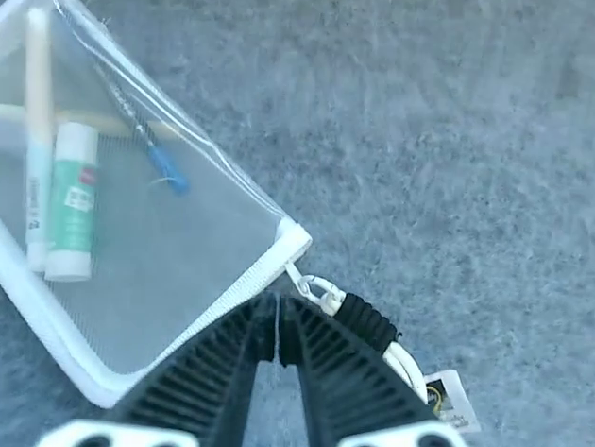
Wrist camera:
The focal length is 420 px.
Operator: How far does the camera sit from the spot at column 416, row 435? Give it in mm. A rough figure will do. Return JSON.
Robot: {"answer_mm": 75}
Operator: From the camera's viewpoint, is the spot at column 550, row 402 closer in than the spot at column 369, row 405? Return JSON.
Robot: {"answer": false}
Operator: Find the distance between the spot at column 375, row 176 and the camera. Give it in mm. A rough figure will do. Return JSON.
Robot: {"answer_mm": 236}
